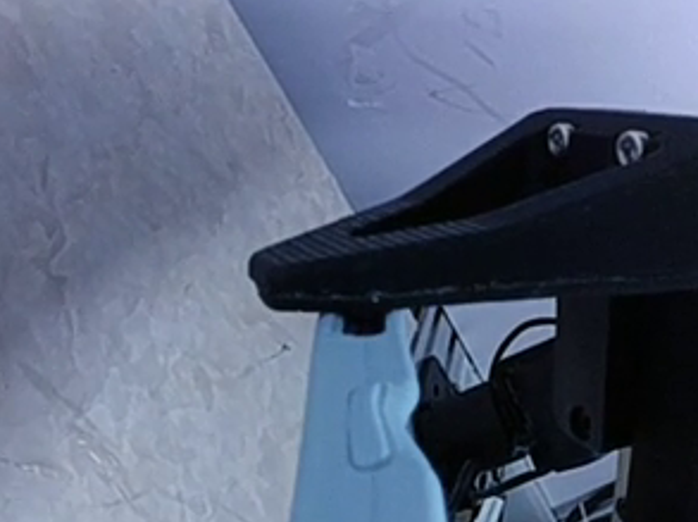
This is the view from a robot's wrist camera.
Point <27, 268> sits 31.8 centimetres from the camera.
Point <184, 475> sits 34.9 centimetres from the camera.
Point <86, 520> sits 28.4 centimetres from the camera.
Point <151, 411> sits 34.7 centimetres from the camera.
